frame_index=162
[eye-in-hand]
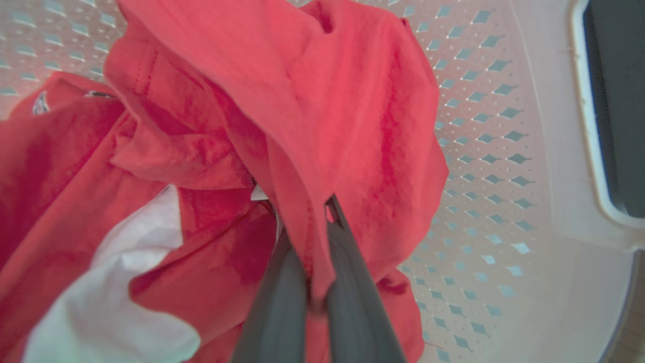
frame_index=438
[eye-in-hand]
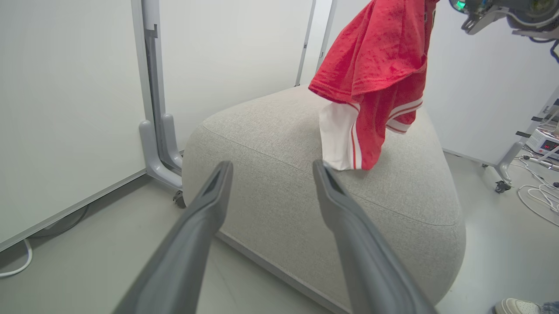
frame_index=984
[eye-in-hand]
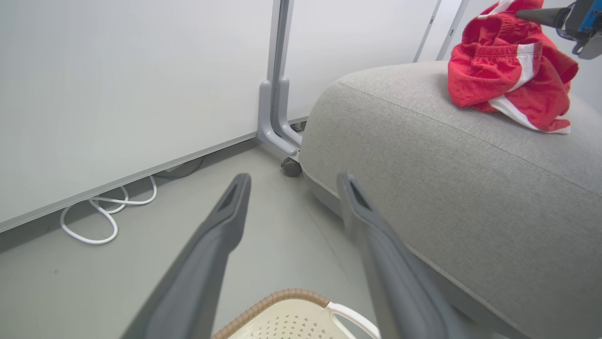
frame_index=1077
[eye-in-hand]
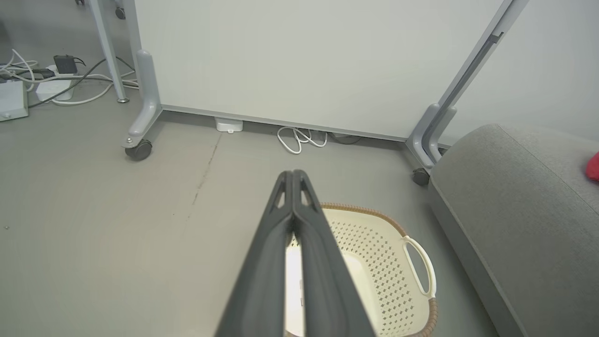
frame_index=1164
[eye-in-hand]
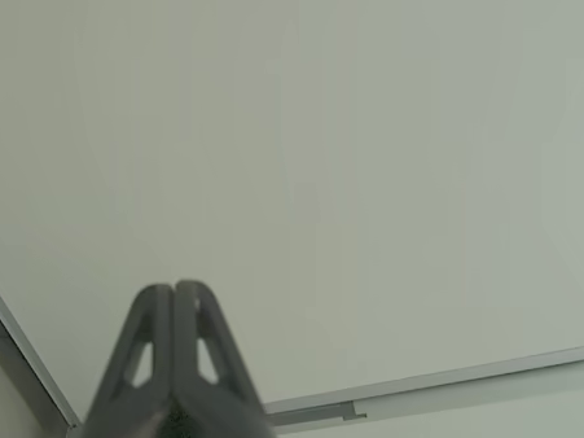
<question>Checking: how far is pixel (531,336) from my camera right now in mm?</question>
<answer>Approximately 892 mm</answer>
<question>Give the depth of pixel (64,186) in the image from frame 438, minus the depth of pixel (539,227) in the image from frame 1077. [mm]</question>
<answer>95 mm</answer>
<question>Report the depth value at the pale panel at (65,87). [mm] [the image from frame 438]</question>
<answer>Approximately 434 mm</answer>
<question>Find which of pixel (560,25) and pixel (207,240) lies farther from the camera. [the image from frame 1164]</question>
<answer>Pixel (207,240)</answer>
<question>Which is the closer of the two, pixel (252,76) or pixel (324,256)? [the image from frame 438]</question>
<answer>Pixel (324,256)</answer>
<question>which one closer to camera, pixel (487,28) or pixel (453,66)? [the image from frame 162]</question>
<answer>Pixel (487,28)</answer>
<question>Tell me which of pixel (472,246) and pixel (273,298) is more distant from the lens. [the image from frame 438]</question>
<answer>Pixel (472,246)</answer>
